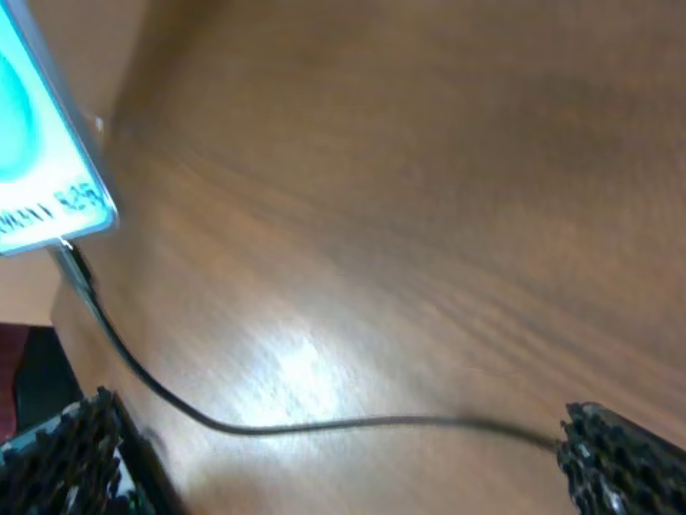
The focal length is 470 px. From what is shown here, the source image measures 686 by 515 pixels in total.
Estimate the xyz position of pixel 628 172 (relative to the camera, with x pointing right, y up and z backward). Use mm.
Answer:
(150, 45, -244)

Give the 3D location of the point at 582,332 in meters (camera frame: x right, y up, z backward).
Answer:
(0.127, -0.040, -0.245)

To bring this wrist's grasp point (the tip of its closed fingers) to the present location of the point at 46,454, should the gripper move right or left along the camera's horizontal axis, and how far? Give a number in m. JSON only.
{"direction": "left", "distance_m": 0.046}

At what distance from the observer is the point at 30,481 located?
6.9 centimetres

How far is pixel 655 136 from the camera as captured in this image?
0.238 meters

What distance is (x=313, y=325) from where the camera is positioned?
385mm

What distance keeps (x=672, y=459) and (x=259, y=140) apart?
471mm

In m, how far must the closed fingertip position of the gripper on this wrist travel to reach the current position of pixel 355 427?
0.258

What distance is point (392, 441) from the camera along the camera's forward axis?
0.313 meters

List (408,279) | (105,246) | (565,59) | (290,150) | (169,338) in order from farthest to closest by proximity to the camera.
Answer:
(105,246)
(169,338)
(290,150)
(408,279)
(565,59)

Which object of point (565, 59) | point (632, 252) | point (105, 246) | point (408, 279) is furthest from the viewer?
point (105, 246)

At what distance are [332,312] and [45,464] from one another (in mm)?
303

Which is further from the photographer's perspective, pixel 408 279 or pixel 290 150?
pixel 290 150

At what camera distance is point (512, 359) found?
0.879 feet

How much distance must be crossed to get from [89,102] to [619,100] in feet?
2.739

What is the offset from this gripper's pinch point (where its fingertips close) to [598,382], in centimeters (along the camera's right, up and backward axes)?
(13.1, -2.9, -14.1)

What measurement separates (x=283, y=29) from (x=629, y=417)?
1.549ft

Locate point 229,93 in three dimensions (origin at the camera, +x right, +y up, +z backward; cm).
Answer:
(-13.7, 19.6, -55.5)

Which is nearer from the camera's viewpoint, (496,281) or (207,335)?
(496,281)

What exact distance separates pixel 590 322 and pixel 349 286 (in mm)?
175

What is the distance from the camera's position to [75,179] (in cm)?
16.0

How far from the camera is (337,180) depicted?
397 millimetres

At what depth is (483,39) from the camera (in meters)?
0.322

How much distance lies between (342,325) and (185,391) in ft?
0.788

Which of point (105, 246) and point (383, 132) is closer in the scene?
point (383, 132)

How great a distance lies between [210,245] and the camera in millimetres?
519

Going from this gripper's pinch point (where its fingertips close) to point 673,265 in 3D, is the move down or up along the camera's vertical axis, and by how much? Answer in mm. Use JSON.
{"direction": "up", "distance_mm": 31}
